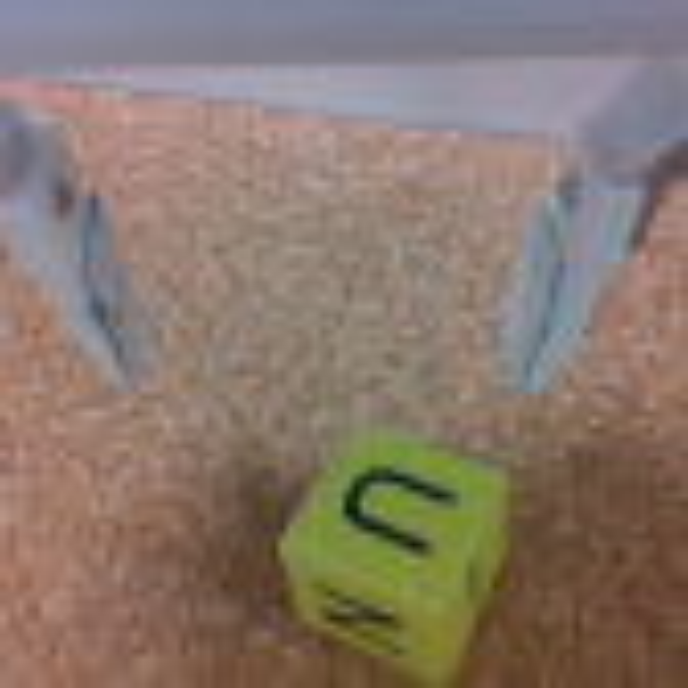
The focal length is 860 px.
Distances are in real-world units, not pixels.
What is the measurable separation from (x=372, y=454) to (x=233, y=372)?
7.7cm

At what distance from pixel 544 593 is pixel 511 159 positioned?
0.505 feet

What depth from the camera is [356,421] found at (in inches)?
9.00

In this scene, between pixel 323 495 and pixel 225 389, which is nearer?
pixel 323 495

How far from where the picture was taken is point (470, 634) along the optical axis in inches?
7.42

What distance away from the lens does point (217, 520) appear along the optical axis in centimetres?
21.4

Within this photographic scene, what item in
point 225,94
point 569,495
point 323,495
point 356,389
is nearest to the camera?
point 323,495

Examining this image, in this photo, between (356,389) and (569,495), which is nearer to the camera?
(569,495)

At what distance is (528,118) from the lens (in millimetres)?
291

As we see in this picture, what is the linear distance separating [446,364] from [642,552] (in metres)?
0.071

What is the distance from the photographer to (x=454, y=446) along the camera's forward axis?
220 millimetres

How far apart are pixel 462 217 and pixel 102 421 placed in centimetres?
12.8

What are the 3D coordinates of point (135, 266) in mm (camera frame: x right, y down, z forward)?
(-70, -25, 277)

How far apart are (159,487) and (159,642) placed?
4.1 centimetres

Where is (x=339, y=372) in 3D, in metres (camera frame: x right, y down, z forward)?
(-0.003, 0.008, 0.241)

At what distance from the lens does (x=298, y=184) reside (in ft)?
0.973

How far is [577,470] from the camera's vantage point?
0.212 meters

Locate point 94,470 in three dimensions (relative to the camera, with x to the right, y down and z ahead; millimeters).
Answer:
(-68, 33, 228)

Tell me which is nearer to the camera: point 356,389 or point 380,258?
point 356,389

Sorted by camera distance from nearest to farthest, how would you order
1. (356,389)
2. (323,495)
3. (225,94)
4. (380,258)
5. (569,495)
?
(323,495), (569,495), (356,389), (380,258), (225,94)

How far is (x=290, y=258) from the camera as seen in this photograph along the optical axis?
27.4 centimetres

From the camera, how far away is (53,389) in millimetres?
247
